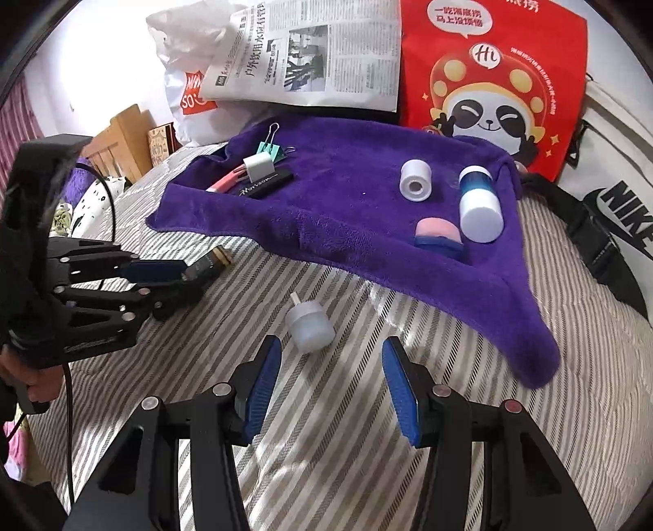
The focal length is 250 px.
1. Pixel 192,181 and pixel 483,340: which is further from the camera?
pixel 192,181
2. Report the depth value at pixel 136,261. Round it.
15 cm
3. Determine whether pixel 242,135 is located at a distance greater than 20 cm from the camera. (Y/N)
Y
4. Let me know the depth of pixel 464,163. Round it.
24 cm
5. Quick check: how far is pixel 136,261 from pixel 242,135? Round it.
23 cm
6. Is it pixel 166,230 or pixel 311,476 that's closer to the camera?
pixel 311,476
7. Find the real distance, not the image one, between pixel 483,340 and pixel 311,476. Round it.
13 cm
